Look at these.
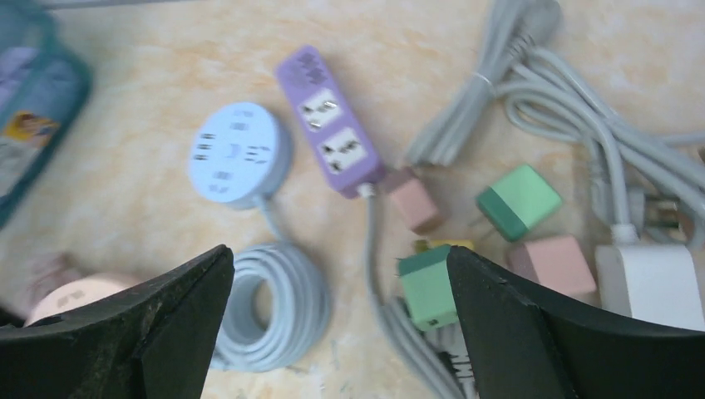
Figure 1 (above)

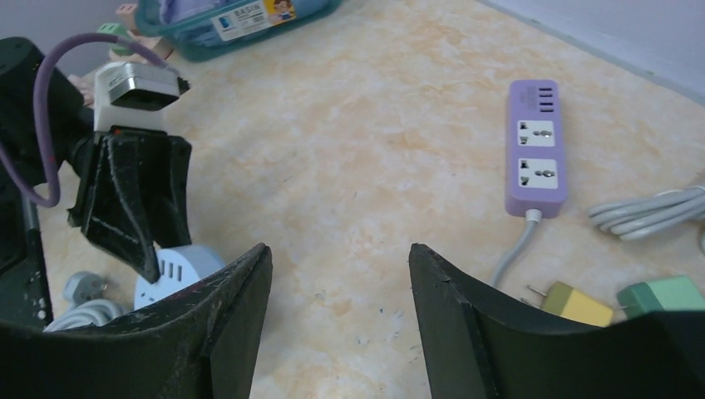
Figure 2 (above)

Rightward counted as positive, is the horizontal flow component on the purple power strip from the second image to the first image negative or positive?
negative
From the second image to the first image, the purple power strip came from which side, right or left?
right
